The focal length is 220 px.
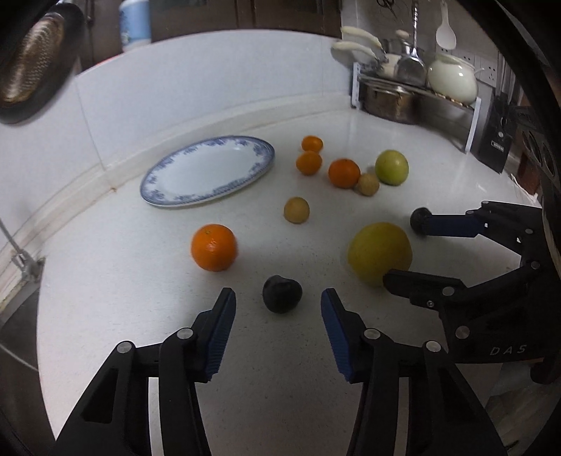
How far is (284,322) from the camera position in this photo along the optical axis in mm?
147

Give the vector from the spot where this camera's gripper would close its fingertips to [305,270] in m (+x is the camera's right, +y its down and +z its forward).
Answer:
(0.023, -0.008, 0.047)

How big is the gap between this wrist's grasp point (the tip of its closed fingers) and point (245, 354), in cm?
5.0

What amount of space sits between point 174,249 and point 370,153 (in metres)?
0.34

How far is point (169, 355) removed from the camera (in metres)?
0.06

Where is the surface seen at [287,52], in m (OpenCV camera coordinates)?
(0.022, -0.447, 0.376)

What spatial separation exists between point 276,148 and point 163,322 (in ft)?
1.06

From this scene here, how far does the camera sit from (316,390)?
111 millimetres

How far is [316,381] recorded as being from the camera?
0.12 metres

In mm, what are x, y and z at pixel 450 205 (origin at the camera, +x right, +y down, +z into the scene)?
(244, -46, 230)

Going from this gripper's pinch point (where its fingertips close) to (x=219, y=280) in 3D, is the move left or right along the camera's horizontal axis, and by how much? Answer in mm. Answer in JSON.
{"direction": "left", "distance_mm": 50}

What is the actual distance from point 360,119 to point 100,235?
639 mm

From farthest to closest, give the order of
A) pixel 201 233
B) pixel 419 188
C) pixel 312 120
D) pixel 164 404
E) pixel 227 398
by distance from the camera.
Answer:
pixel 312 120
pixel 419 188
pixel 201 233
pixel 227 398
pixel 164 404

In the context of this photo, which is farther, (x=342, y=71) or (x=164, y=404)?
(x=342, y=71)

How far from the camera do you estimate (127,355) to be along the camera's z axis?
5.7 cm

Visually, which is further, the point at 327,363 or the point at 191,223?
the point at 191,223

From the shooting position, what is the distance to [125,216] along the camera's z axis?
25.4 cm

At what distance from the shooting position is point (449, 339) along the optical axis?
0.07m

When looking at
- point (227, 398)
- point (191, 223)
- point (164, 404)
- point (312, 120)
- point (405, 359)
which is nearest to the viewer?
point (164, 404)

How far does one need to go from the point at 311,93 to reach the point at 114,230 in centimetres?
56.9

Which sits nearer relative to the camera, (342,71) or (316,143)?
(316,143)

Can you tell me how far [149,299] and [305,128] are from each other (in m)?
0.44

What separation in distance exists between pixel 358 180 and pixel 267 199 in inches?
4.46

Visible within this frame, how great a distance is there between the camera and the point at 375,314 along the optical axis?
5.67 inches

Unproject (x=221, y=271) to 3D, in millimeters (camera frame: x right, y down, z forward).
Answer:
(-50, 29, 182)

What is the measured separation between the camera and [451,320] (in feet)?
0.23

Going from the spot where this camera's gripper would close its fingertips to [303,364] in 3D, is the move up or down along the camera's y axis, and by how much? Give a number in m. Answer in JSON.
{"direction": "down", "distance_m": 0.049}
